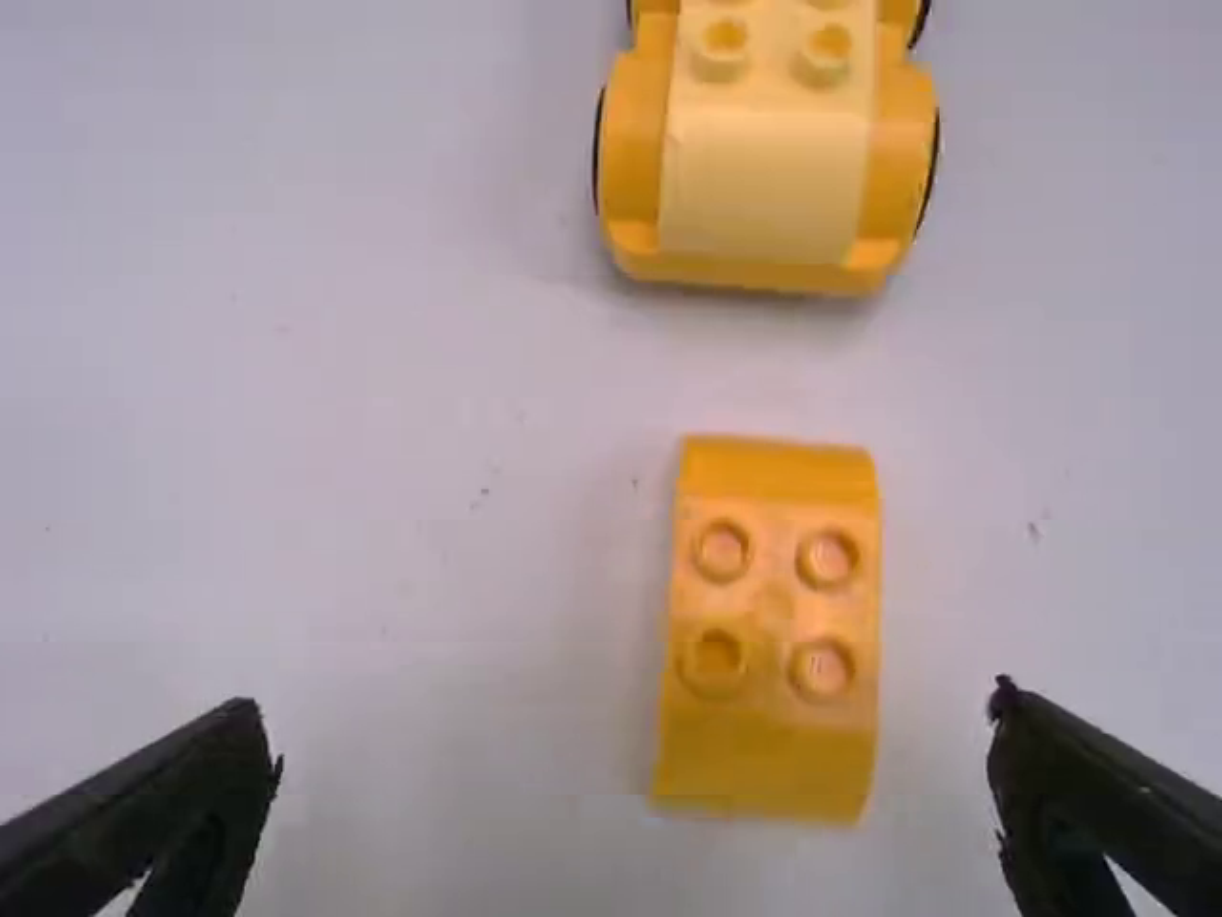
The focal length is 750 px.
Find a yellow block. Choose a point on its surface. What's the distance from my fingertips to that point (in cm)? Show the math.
Where the fingertips would meet: pixel (631, 736), depth ≈ 9.5 cm
Yellow block: pixel (774, 608), depth ≈ 11.0 cm
Ahead = object depth - fingertip depth = 11.0 - 9.5 = 1.5 cm
Right of the fingertips ≈ 2.1 cm
Down from the fingertips ≈ -1.3 cm
Straight-line distance = √(ahead² + right² + down²) = √(1.5² + 2.1² + (-1.3)²) = 2.9 cm
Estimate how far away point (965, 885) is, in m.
0.116
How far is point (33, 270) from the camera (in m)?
0.161
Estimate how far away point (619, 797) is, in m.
0.123
